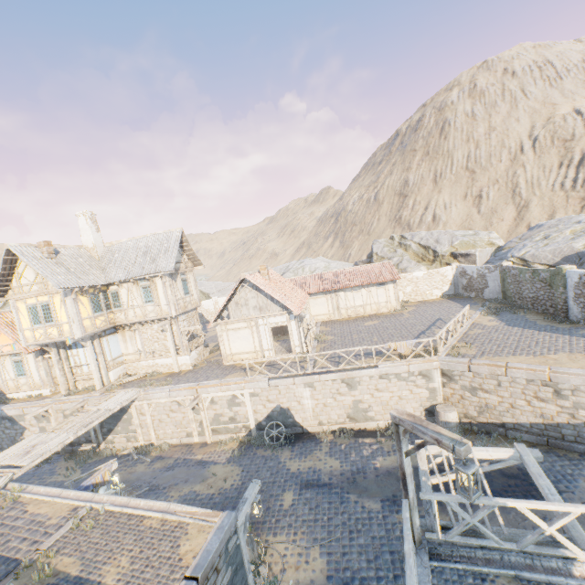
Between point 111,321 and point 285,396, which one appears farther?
point 111,321

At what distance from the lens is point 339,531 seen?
1028 cm

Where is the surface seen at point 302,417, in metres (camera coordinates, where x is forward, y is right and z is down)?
(16.38, 0.54, 6.98)

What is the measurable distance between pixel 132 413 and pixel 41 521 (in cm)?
943

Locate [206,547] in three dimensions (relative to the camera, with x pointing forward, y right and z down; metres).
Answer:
(6.98, -2.06, 6.08)

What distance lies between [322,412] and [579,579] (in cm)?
1172

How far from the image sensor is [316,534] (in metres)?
10.3

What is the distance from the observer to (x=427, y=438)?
5.14 m

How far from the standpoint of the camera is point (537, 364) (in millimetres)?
12820

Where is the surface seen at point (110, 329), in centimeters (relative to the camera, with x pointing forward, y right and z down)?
(2086, -1300, 264)

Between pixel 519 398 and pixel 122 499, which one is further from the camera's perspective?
pixel 519 398

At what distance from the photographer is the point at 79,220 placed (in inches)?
836

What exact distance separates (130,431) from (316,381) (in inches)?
478

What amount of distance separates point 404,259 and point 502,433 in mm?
23023

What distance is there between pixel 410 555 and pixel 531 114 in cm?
7933

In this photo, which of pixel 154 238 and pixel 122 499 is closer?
pixel 122 499

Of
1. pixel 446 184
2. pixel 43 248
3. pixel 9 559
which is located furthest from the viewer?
pixel 446 184

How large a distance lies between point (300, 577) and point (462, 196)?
5971cm

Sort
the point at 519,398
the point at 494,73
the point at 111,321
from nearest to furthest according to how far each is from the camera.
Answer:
the point at 519,398 < the point at 111,321 < the point at 494,73

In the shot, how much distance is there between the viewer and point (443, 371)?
14859 mm

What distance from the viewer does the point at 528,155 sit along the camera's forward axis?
50031 mm

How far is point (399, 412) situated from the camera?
19.0ft

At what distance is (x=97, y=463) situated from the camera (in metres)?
17.0
